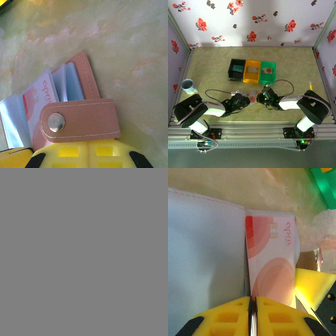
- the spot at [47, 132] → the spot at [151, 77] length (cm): 6
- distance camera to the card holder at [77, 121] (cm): 7
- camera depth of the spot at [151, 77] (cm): 7
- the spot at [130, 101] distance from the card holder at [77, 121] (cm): 3
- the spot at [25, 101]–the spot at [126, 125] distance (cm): 9
